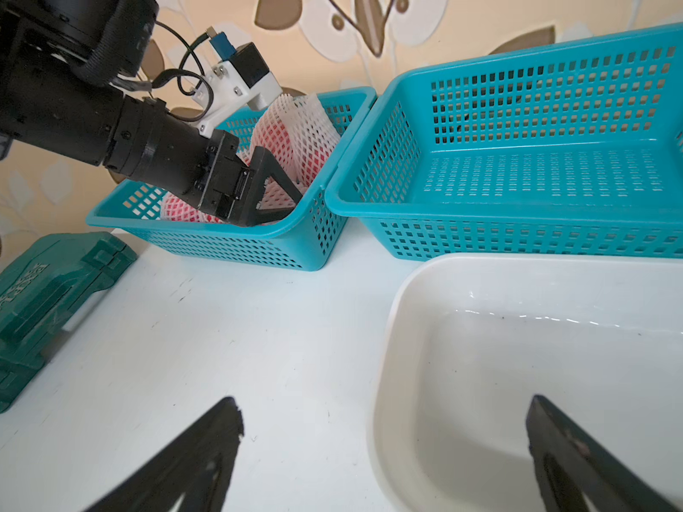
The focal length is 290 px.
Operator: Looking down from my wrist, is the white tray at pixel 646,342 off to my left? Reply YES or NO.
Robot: NO
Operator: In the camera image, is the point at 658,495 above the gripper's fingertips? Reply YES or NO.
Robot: NO
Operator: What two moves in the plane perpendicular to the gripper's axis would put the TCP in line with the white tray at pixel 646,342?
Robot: right: 19.8 cm, then down: 6.3 cm
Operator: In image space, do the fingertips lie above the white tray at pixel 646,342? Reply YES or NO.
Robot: NO
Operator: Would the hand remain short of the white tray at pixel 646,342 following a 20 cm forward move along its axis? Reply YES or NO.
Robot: NO
